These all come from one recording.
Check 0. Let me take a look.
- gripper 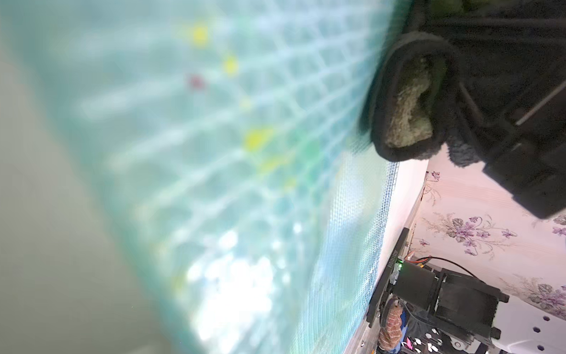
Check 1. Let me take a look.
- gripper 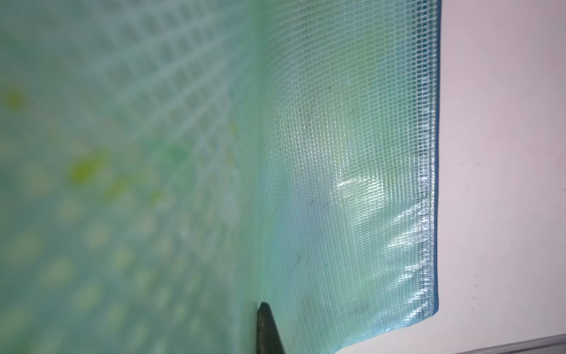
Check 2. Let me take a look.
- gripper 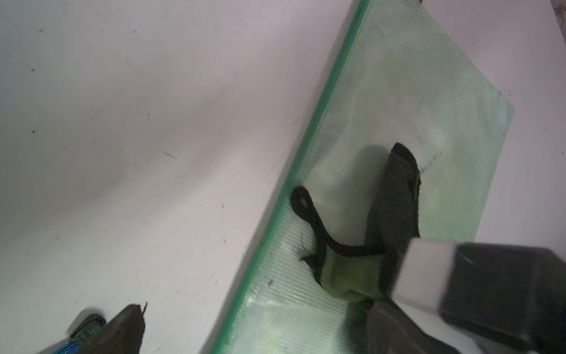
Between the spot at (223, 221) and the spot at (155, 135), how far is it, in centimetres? about 8 cm
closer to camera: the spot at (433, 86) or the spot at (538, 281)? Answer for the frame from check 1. the spot at (433, 86)
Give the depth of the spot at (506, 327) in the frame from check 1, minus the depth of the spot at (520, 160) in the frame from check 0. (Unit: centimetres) 17 cm
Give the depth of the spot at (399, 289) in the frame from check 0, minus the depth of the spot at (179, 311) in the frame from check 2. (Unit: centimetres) 27 cm
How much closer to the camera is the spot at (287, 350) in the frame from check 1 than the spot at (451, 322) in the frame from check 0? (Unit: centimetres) 21 cm
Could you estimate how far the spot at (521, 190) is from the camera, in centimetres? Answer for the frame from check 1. about 23 cm
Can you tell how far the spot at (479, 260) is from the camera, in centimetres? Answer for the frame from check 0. about 71 cm
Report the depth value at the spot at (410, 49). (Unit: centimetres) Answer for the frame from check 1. about 15 cm
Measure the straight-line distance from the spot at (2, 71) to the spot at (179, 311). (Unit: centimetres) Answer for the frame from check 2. about 18 cm
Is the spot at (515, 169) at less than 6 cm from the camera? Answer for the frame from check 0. no
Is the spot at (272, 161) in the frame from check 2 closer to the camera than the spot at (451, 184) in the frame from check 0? yes
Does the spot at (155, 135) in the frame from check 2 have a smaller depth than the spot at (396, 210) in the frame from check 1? yes
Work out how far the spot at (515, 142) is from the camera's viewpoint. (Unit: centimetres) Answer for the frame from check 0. about 14 cm
